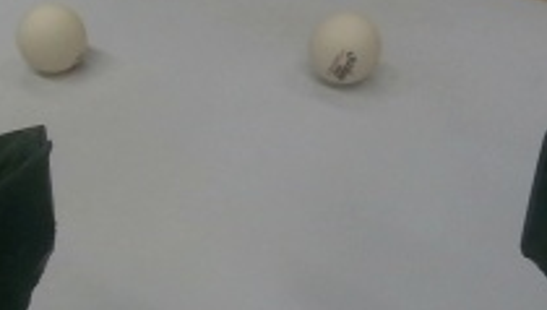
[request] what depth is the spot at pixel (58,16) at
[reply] 0.307 m
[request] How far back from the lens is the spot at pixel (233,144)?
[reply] 0.284 m
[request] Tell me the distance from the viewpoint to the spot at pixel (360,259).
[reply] 0.233 m
